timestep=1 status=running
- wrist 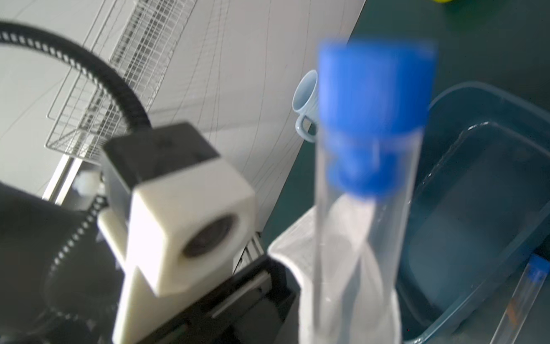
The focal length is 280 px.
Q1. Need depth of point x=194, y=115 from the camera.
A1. approximately 654 millimetres

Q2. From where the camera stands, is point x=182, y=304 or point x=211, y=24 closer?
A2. point x=182, y=304

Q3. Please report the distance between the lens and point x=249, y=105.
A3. approximately 676 millimetres

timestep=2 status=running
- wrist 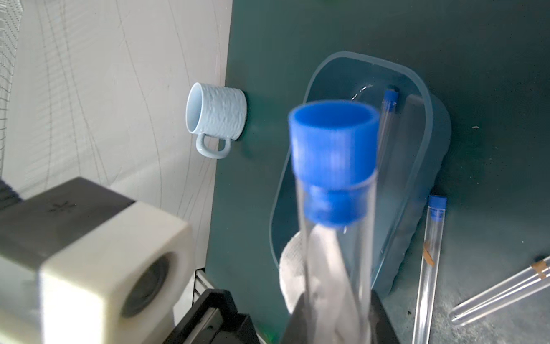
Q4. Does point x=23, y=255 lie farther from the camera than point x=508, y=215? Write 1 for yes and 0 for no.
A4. 0

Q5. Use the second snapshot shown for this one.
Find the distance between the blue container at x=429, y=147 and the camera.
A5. approximately 198 millimetres

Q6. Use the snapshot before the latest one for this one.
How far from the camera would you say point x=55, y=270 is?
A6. approximately 157 millimetres

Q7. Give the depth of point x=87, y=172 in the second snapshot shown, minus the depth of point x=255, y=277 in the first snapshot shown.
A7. 470 millimetres

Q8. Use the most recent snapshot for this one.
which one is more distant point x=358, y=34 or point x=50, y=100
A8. point x=50, y=100

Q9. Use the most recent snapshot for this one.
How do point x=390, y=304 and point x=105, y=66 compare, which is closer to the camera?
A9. point x=390, y=304

